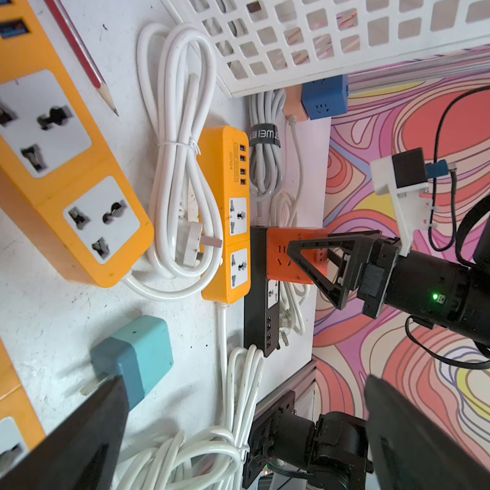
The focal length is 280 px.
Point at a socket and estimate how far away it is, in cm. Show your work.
Location: (25, 106)
Edges: (3, 139), (67, 98)
Apparent size = sqrt((67 - 3)^2 + (139 - 98)^2) = 76 px
True size ≈ 3.3 cm
Distance = focal length * true size / apparent size = 280 * 3.3 / 76 = 12.2 cm
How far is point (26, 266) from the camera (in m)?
0.14
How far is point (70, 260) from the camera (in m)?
0.14
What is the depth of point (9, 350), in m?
0.14
